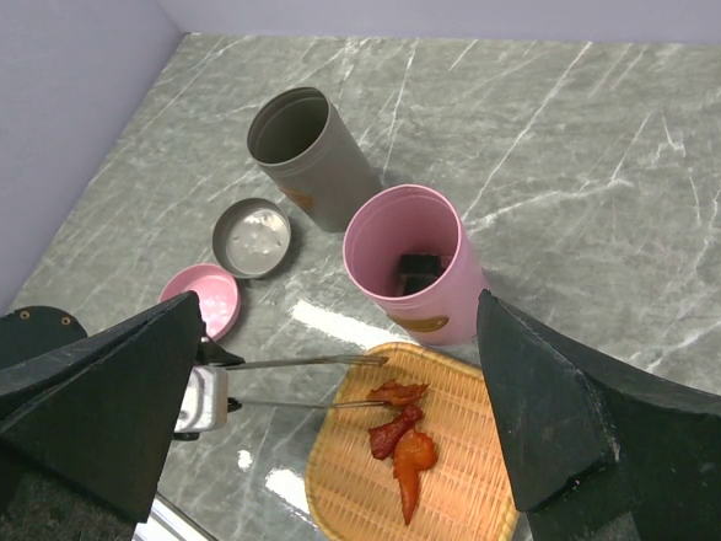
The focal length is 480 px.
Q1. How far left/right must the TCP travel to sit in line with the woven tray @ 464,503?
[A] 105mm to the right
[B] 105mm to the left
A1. A

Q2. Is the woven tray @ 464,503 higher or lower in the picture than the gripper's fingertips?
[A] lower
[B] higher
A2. A

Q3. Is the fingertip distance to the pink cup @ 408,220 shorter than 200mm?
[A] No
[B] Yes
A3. A

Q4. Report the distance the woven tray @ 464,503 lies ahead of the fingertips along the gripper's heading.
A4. 16mm.

